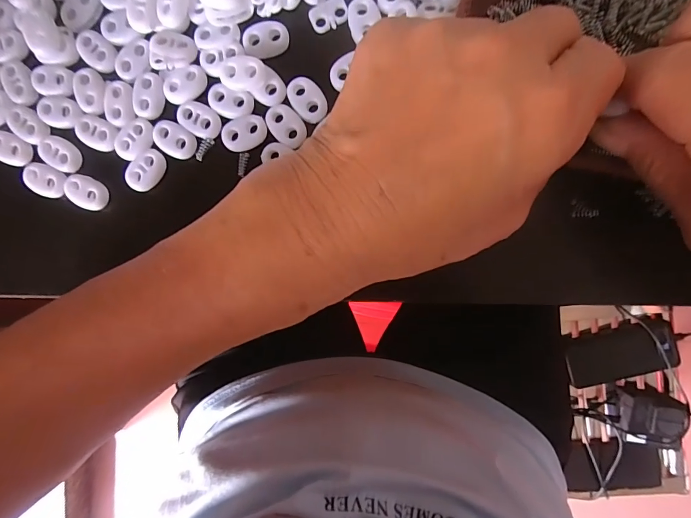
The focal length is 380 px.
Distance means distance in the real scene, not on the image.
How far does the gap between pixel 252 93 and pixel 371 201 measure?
0.103 meters

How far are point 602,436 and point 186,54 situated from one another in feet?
2.469

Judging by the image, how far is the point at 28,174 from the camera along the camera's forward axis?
198mm

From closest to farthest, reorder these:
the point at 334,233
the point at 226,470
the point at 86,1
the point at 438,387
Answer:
the point at 334,233, the point at 86,1, the point at 226,470, the point at 438,387

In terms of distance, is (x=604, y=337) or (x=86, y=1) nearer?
(x=86, y=1)

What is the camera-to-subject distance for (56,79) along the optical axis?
196 millimetres

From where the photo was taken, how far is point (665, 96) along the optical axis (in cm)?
12.3

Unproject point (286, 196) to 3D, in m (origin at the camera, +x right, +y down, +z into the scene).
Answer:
(-0.020, -0.021, 0.130)

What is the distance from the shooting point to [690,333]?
573 millimetres

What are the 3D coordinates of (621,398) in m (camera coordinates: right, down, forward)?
(0.419, 0.211, 0.578)

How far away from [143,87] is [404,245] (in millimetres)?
158

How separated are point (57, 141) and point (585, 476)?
79.3 centimetres

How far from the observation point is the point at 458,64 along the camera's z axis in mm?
113

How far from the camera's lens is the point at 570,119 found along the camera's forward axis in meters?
0.108

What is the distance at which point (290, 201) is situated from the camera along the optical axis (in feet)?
0.422

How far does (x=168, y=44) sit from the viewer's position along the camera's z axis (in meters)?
0.188

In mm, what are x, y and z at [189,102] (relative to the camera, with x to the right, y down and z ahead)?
(-77, -78, 190)

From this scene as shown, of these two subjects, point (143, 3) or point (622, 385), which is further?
point (622, 385)

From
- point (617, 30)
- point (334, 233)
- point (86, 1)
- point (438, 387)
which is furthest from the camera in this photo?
point (438, 387)

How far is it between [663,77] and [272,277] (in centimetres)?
14.3

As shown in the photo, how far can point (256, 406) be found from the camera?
0.295 m

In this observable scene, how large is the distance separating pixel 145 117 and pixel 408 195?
0.492ft

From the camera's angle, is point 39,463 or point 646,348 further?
point 646,348
